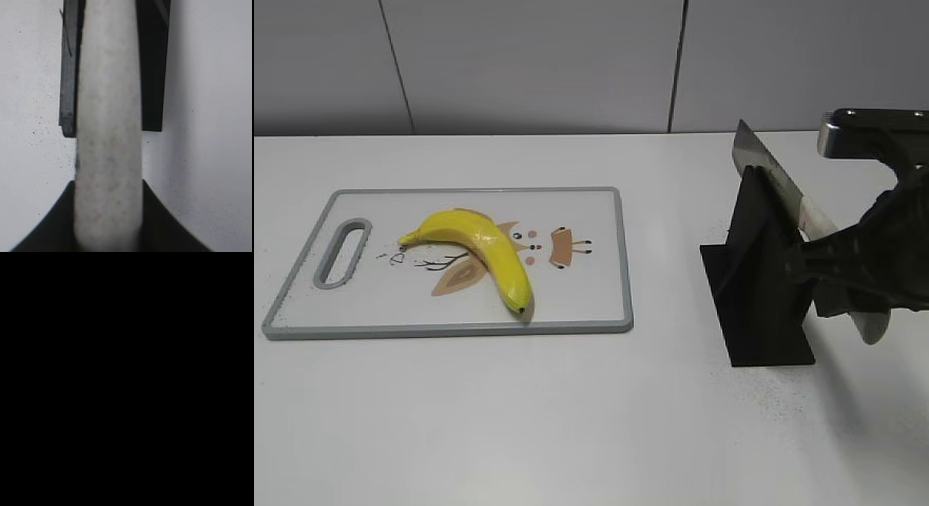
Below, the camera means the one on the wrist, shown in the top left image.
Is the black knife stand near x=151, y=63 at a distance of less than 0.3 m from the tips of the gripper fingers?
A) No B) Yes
B

